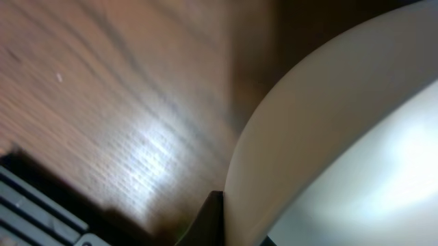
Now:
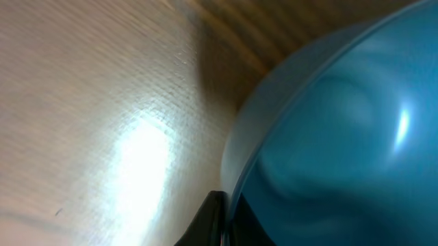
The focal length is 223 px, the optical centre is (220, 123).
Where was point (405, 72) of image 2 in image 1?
out of view
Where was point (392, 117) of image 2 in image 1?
out of view
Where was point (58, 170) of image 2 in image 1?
out of view
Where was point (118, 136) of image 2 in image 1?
out of view
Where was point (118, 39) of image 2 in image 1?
out of view
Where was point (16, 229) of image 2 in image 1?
[140, 9]
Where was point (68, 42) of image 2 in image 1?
out of view
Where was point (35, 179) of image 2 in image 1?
out of view
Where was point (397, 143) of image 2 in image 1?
out of view
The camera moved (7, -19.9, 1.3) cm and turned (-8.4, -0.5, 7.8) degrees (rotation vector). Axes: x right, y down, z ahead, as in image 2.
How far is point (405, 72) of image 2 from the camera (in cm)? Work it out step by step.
In image 1: out of view, so can't triangulate
Depth ≈ 14.0 cm
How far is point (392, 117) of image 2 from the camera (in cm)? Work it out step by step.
In image 1: out of view, so can't triangulate
Depth ≈ 15.2 cm
